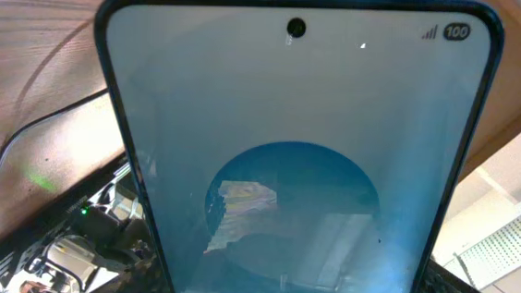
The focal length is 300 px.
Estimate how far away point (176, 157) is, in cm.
6.9
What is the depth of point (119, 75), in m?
0.060
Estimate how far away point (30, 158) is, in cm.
31.6
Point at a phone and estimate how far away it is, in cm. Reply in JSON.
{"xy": [298, 103], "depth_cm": 6.2}
